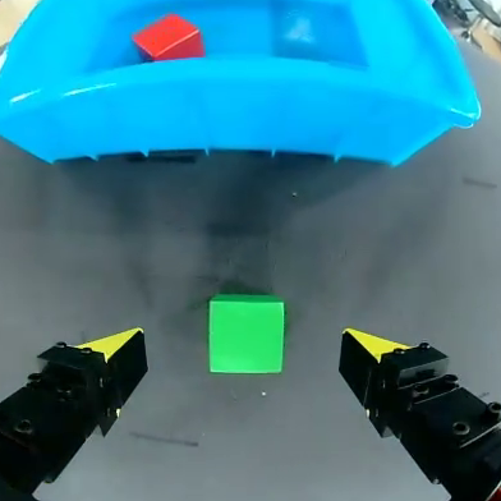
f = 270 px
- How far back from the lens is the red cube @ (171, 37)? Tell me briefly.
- Around 11 cm.
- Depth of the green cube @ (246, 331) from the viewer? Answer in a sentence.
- It's about 10 cm away.
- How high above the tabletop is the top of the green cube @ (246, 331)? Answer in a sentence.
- Its top is 3 cm up.
